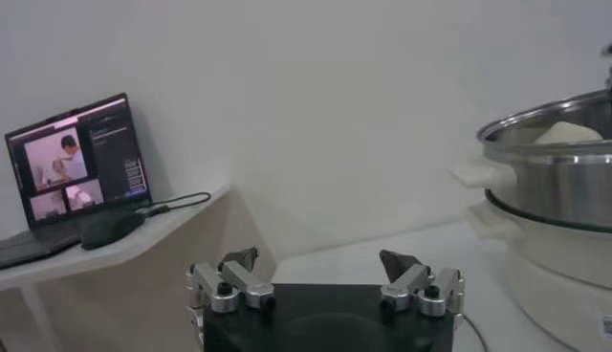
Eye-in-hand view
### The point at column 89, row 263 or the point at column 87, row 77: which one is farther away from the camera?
For the point at column 89, row 263 versus the point at column 87, row 77, the deeper object is the point at column 87, row 77.

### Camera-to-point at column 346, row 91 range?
The point at column 346, row 91 has a depth from the camera of 63.8 cm.

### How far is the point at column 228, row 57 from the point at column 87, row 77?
The Euclidean distance from the point at column 228, row 57 to the point at column 87, row 77 measures 35.9 cm.

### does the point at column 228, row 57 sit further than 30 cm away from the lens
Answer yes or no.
Yes.

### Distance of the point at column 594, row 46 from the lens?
The depth of the point at column 594, row 46 is 56.3 cm.

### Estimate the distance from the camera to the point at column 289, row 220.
Along the camera's viewing axis, the point at column 289, row 220 is 71.4 cm out.

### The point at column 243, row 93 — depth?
In this image, the depth of the point at column 243, row 93 is roughly 67.8 cm.

